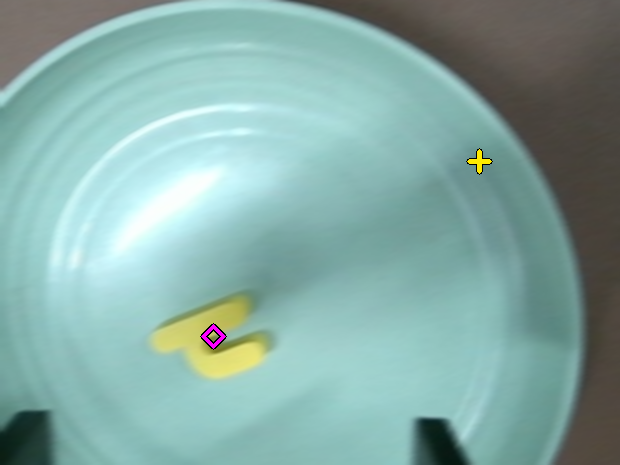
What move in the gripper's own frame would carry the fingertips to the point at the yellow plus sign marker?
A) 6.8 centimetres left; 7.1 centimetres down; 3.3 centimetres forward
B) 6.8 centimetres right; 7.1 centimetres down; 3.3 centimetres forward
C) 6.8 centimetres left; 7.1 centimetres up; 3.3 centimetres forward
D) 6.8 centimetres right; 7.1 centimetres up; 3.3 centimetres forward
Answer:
D) 6.8 centimetres right; 7.1 centimetres up; 3.3 centimetres forward
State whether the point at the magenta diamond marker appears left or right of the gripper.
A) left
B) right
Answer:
A) left
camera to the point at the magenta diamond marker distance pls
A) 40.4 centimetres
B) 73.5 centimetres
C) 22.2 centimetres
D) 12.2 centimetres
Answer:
C) 22.2 centimetres
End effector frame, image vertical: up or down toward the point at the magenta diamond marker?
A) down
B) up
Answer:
B) up
